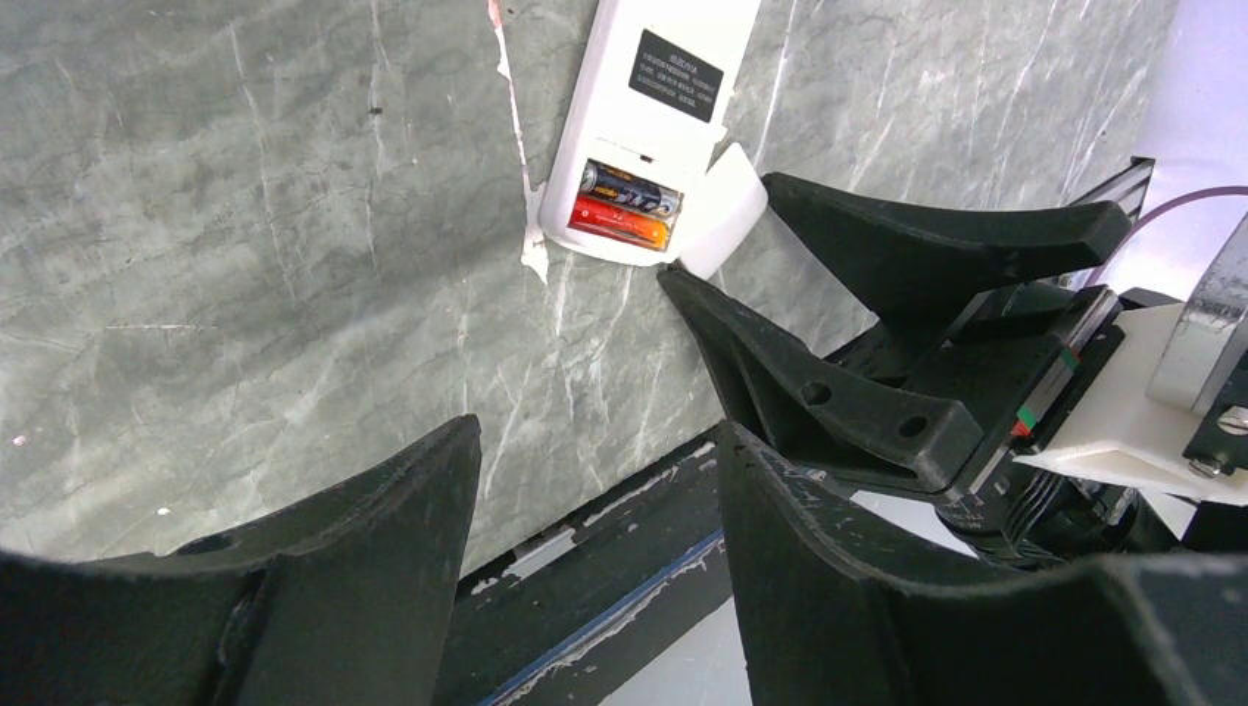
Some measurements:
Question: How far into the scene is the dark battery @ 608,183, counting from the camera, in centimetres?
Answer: 20.0 centimetres.

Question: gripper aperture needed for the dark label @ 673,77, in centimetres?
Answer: 1.6 centimetres.

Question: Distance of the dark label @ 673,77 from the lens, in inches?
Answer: 7.7 inches.

